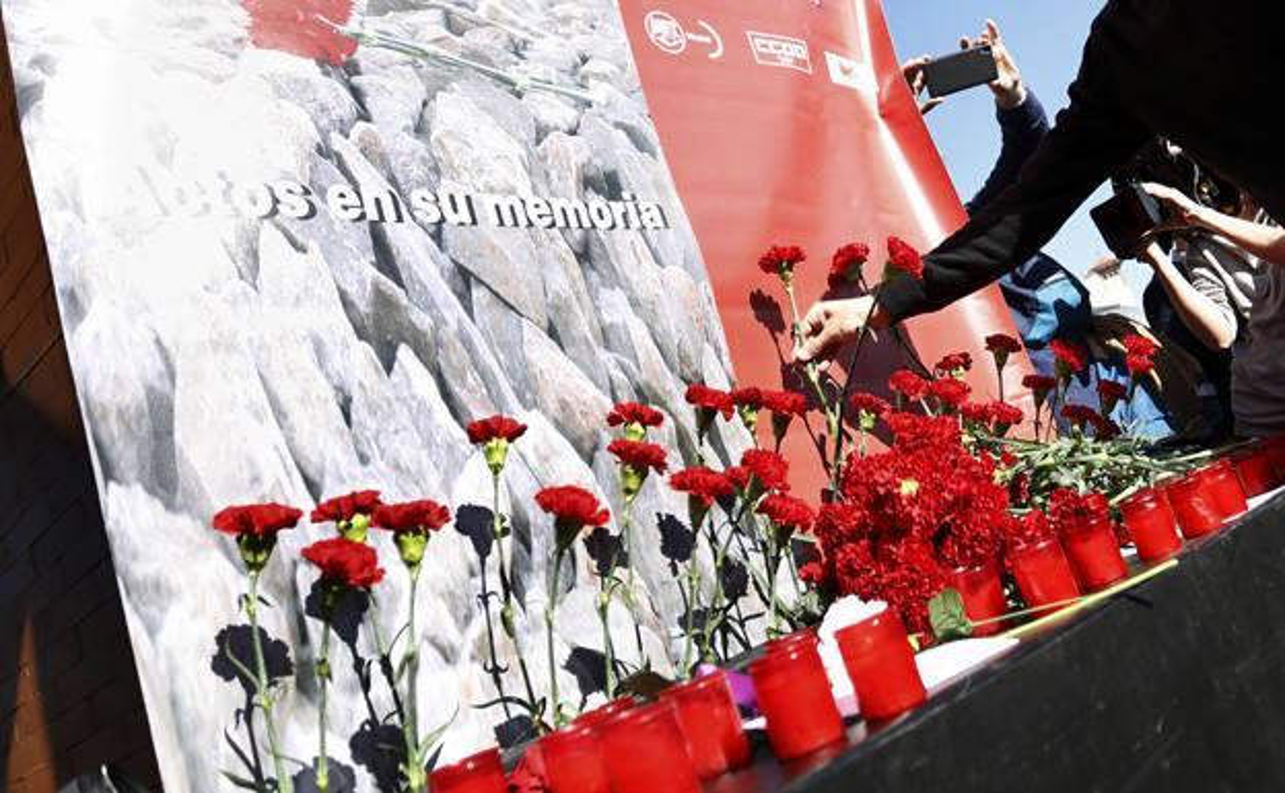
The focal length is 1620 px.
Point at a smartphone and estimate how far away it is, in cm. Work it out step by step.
Position in the image: (960, 71)
Endpoints: (925, 81), (993, 60)
Size in the image = √((993 − 925)² + (81 − 60)²) = 71 px
Actual size ≈ 13.2 cm
Depth = focal length × actual size ÷ size in the image = 1620 × 13.2 ÷ 71 = 301.2 cm
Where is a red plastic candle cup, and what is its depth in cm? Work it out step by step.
Position in the image: (882, 666)
Endpoints: (867, 618), (896, 715)
Size in the image = √((896 − 867)² + (715 − 618)²) = 101 px
Actual size ≈ 7.7 cm
Depth = focal length × actual size ÷ size in the image = 1620 × 7.7 ÷ 101 = 123.5 cm
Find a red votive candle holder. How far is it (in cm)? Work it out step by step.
Position in the image: (795, 701)
Endpoints: (781, 649), (810, 752)
Size in the image = √((810 − 781)² + (752 − 649)²) = 107 px
Actual size ≈ 8.0 cm
Depth = focal length × actual size ÷ size in the image = 1620 × 8.0 ÷ 107 = 121.1 cm
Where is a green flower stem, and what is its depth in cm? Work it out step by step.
Position in the image: (507, 585)
Endpoints: (491, 476), (532, 705)
Size in the image = √((532 − 491)² + (705 − 476)²) = 233 px
Actual size ≈ 23.1 cm
Depth = focal length × actual size ÷ size in the image = 1620 × 23.1 ÷ 233 = 160.6 cm
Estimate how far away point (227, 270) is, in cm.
153.3
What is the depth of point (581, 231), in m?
1.911
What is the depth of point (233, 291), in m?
1.532
